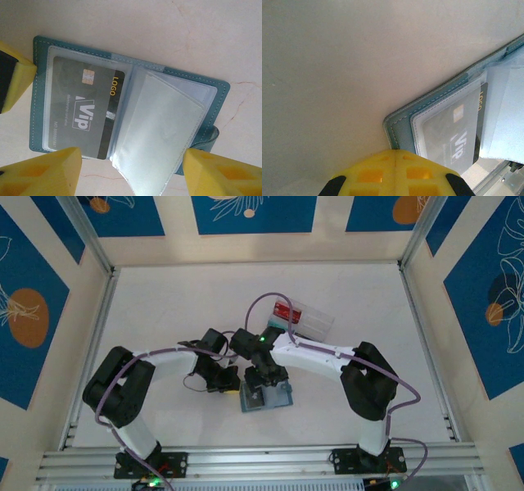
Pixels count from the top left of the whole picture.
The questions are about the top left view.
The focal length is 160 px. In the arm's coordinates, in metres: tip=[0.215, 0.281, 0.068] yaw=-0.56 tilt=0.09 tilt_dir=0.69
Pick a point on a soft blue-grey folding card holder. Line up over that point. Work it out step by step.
Soft blue-grey folding card holder: at (38, 122)
Spot straight below the gripper: (130, 117)
Error right in the image ≈ -0.083 m
Error up in the image ≈ -0.009 m
Image right, in the arm's axes = (cos(yaw), sin(yaw)) = (cos(-0.56), sin(-0.56)) = (0.847, -0.531)
Image up, in the arm's axes = (-sin(yaw), cos(yaw)) = (0.531, 0.847)
Move = error right × image right + error up × image up = -0.083 × (0.847, -0.531) + (-0.009) × (0.531, 0.847) = (-0.075, 0.036) m
Target = tip + move = (0.215, 0.281) + (-0.075, 0.036) = (0.140, 0.317) m
Distance to move = √((-0.075)² + 0.036²) = 0.083 m
Lined up before the move (within 0.02 m)? 0.083 ≥ 0.02, so no
